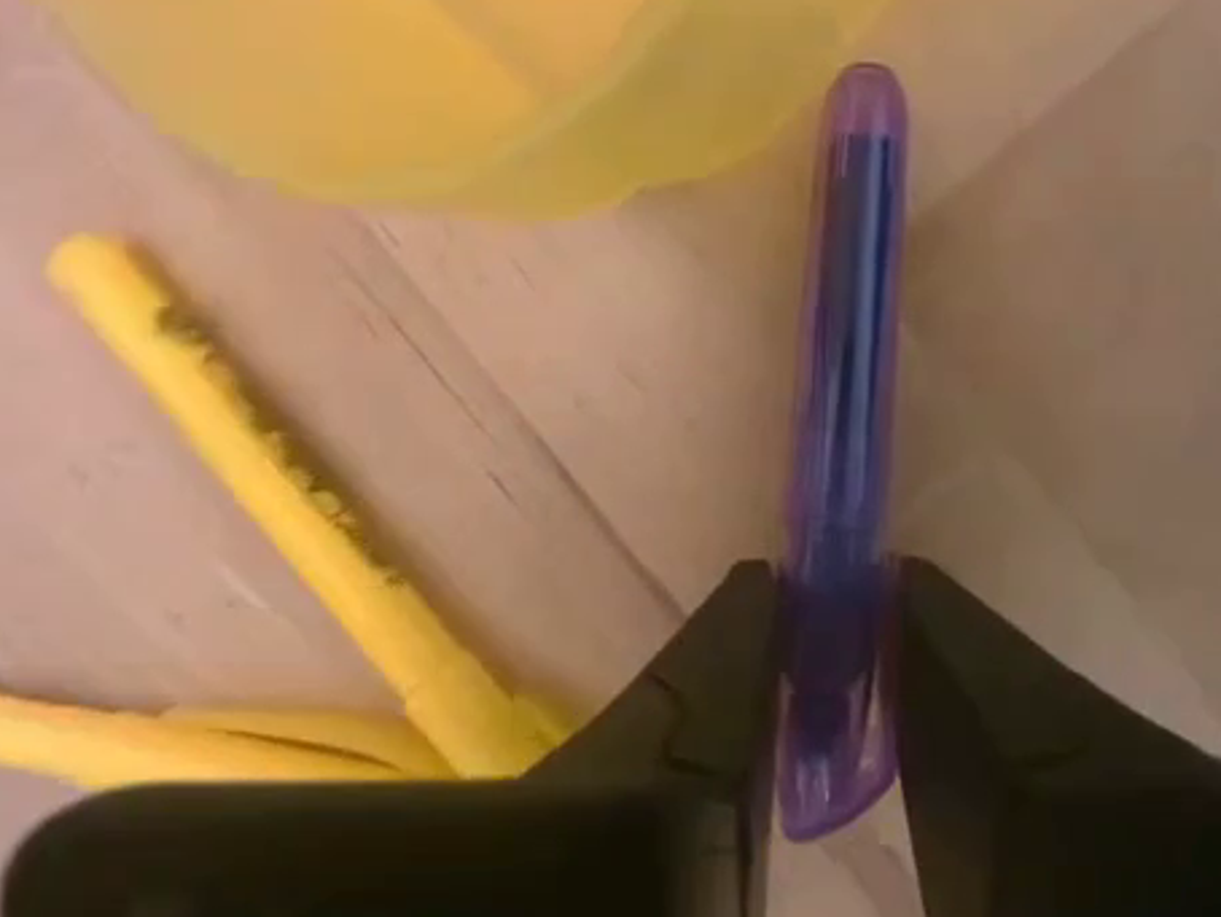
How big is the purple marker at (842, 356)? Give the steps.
Physical span ≈ 8.8 cm
Edge pixels: (836, 827), (846, 71)
Apparent span = √((846 − 836)² + (827 − 71)²) = 756 px
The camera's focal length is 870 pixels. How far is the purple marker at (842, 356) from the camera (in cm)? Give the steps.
Distance = focal length × physical span ÷ apparent span = 870 × 8.8 ÷ 756 = 10.1 cm
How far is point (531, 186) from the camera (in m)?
0.112
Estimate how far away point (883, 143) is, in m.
0.097
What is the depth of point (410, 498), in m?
0.122
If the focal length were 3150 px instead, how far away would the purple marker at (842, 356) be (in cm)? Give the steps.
Distance = focal length × physical span ÷ apparent span = 3150 × 8.8 ÷ 756 = 36.7 cm
